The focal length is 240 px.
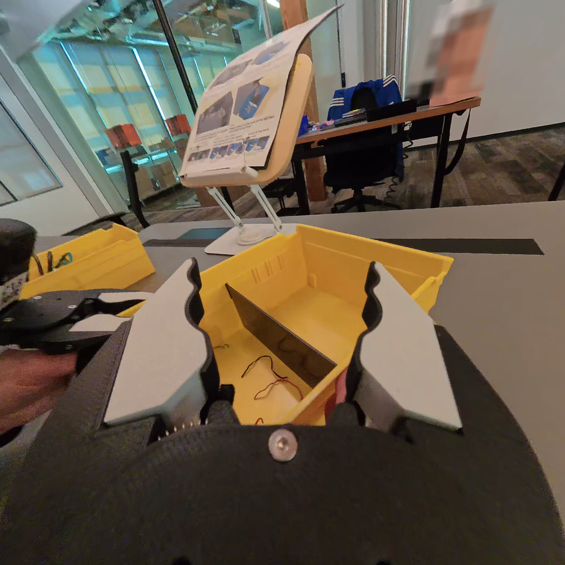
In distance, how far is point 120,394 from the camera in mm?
62

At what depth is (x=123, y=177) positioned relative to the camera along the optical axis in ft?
15.882

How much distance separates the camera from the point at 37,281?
0.427m

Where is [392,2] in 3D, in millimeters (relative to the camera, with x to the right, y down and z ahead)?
(1349, -3447, 2918)

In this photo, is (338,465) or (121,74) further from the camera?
(121,74)

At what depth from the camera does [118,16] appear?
12.320 ft

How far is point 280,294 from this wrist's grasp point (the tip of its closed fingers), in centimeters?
21.8

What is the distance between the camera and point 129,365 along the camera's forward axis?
0.070 meters

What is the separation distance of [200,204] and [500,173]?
149.64 inches

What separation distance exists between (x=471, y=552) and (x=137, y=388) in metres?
0.075

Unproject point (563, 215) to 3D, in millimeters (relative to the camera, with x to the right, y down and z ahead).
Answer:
(472, -112, 398)

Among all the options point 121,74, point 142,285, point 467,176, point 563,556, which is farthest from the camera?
point 121,74

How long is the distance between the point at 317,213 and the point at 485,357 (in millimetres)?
2487

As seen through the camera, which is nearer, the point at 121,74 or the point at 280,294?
the point at 280,294

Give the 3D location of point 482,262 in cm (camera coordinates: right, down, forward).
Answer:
(29.6, -2.9, 35.1)

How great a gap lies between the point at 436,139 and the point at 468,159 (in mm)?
968

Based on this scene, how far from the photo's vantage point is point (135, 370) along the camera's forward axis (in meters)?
0.068

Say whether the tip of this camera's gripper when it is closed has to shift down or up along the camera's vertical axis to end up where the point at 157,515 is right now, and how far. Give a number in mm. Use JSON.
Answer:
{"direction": "down", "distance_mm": 55}

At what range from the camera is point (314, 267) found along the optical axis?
0.366 metres

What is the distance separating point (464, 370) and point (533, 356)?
253mm

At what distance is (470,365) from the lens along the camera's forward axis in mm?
72

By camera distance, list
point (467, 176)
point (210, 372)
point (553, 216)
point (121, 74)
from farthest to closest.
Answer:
point (121, 74) > point (467, 176) > point (553, 216) > point (210, 372)

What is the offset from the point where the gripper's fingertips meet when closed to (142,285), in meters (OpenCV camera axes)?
(-0.323, 0.021, 0.393)

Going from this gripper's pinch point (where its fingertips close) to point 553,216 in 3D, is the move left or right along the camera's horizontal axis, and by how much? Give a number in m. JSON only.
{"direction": "right", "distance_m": 0.460}

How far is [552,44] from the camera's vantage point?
2.671 metres

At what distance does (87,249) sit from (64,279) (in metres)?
0.250

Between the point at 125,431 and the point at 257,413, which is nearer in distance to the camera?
the point at 125,431
